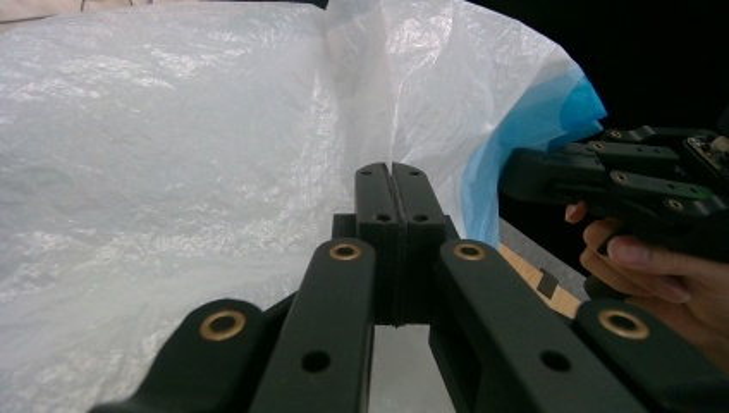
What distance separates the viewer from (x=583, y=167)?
6.30 inches

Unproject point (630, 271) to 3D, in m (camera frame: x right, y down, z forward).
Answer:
(0.148, 0.036, 0.206)

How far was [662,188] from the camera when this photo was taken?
0.16m

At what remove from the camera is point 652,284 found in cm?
20.1

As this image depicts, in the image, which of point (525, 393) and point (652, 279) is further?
point (652, 279)

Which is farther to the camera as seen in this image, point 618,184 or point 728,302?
point 728,302

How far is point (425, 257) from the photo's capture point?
0.09m

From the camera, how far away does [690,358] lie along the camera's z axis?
53mm

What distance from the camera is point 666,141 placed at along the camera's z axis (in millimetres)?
188

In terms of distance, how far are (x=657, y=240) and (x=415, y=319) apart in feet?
0.47

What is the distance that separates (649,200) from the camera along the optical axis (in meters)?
0.16

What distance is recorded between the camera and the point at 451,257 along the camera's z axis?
0.07m

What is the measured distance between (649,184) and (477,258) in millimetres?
135

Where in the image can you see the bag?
(171, 155)

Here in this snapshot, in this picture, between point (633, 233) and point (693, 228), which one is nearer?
point (693, 228)

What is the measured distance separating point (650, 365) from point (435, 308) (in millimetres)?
41

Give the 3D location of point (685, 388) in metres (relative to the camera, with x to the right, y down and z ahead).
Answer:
(0.043, 0.024, 0.050)

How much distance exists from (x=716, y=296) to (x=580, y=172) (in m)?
0.11
